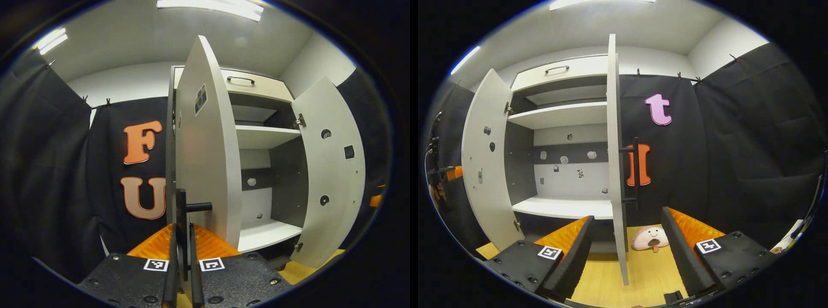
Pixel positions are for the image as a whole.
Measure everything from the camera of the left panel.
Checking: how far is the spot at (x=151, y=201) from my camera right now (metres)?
It's about 0.709 m away.
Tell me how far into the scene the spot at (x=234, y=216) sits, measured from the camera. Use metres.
Estimated at 0.101 m.
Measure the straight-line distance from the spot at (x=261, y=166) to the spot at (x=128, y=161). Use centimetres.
~77.2 cm
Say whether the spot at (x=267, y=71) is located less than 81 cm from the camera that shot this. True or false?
False
